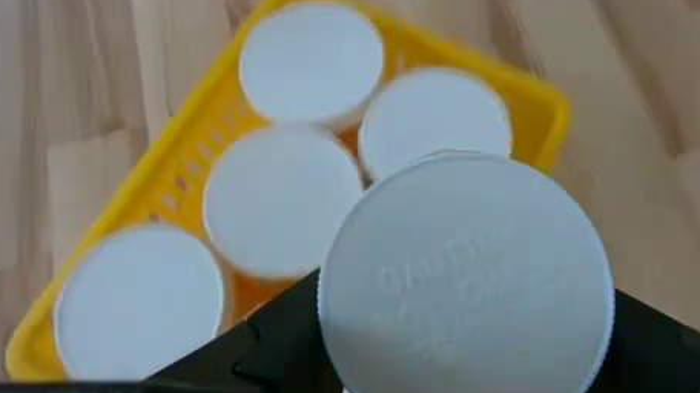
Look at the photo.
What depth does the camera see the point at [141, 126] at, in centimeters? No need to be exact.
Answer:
~23 cm
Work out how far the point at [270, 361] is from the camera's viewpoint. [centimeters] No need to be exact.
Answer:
~6 cm
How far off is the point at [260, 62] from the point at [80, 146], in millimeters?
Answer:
~118 mm
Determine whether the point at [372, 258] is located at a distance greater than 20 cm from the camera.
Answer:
no
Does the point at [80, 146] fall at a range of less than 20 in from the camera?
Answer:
yes
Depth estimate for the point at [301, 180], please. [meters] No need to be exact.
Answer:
~0.14 m
